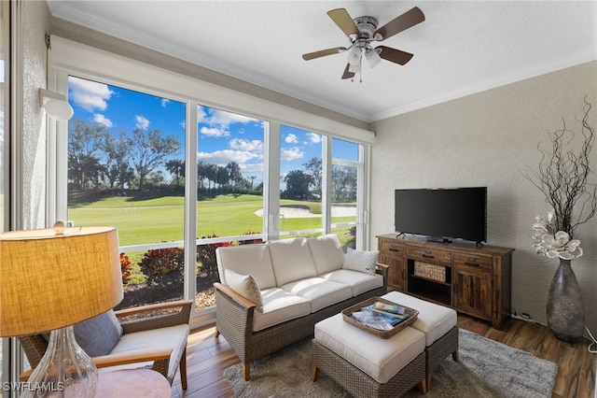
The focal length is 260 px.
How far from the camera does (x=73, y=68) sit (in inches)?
82.5

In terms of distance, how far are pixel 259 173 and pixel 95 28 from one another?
2.06 metres

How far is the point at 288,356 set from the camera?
7.37 feet

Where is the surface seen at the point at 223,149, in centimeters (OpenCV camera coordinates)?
(-90, -60, 309)

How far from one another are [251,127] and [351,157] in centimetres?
199

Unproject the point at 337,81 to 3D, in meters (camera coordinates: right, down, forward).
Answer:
(0.51, -1.53, 3.36)

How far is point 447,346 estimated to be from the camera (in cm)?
199

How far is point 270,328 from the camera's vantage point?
6.95 ft

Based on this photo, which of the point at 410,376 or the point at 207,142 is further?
the point at 207,142

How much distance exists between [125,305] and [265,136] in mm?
2422

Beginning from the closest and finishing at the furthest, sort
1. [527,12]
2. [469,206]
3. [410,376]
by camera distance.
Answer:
[410,376] < [527,12] < [469,206]

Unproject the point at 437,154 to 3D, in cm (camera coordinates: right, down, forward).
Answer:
(206, -66, 381)

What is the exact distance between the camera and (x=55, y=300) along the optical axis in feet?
2.50

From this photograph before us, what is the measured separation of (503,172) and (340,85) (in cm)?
232

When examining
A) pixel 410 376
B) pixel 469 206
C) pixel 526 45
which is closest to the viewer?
pixel 410 376

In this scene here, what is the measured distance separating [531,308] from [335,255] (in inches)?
89.9

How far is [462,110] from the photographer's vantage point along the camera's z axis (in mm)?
3551

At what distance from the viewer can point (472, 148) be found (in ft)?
11.3

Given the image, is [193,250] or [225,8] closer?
[225,8]

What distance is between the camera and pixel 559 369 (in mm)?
2100

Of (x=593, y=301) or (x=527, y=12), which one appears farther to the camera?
(x=593, y=301)

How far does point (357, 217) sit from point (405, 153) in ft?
4.41

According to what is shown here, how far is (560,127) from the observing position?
281cm
